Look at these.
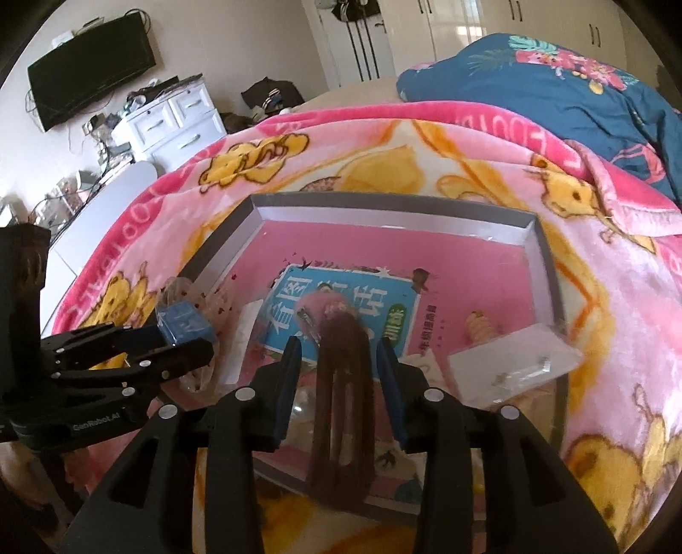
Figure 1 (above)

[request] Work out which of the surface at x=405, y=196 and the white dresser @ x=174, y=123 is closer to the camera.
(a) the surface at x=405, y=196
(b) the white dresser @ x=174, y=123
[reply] a
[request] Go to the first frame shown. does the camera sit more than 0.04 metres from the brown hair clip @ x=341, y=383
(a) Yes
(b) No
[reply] a
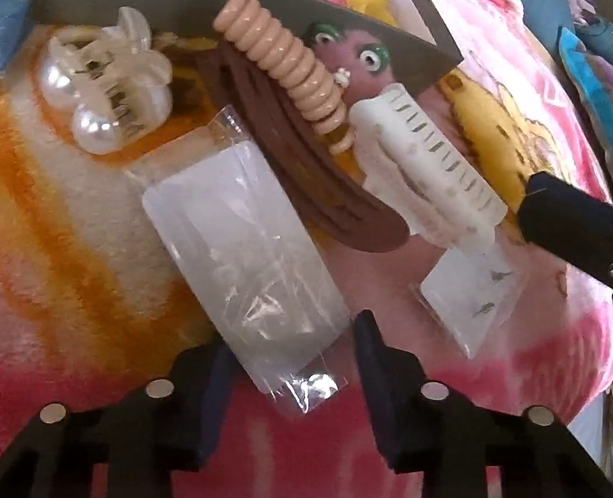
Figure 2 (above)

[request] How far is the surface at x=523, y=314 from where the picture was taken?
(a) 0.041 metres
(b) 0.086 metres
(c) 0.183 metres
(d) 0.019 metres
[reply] c
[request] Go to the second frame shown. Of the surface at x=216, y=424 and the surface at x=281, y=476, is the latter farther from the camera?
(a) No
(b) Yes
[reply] b
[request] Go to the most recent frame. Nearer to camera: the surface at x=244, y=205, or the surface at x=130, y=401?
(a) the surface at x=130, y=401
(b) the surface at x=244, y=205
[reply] a
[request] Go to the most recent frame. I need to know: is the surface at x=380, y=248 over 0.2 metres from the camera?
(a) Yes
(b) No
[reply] b
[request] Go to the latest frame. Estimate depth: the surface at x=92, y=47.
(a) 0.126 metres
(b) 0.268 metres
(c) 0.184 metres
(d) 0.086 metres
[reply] d
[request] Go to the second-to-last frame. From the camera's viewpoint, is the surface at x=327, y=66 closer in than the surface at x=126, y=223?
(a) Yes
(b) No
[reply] b
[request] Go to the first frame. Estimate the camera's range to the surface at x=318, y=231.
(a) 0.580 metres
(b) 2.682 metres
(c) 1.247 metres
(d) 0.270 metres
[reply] d
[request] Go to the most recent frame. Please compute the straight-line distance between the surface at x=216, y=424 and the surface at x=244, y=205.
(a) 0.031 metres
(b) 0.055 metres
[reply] b
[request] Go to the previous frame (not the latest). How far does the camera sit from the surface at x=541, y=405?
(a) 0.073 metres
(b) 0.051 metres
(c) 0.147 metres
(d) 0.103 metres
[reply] d
